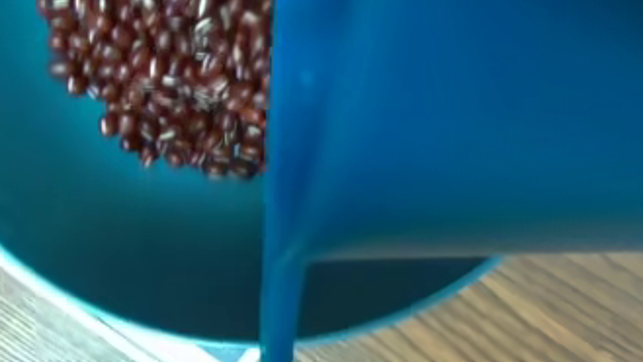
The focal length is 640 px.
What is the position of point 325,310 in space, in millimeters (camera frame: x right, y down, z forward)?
(1, 31, 149)

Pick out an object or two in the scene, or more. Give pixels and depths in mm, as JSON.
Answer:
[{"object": "small blue plastic scoop", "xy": [599, 57], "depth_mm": 156}]

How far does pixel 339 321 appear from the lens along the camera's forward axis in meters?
0.146

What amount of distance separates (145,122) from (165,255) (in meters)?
0.044

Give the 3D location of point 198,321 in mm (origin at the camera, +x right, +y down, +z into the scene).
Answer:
(-30, 34, 150)

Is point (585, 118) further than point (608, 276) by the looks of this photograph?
No

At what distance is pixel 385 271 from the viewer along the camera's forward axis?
152 mm

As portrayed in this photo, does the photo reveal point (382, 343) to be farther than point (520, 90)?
Yes

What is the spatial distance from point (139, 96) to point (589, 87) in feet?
0.398

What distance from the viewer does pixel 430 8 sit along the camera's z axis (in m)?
0.159

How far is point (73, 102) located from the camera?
188 millimetres

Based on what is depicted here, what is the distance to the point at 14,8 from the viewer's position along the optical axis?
17.6 cm

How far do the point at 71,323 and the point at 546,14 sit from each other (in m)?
0.219

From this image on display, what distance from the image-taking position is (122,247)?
0.554 feet

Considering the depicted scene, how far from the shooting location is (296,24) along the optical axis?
0.532 feet

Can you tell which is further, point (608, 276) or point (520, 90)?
point (608, 276)

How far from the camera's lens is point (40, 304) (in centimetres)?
26.4

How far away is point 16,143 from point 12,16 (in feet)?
0.123
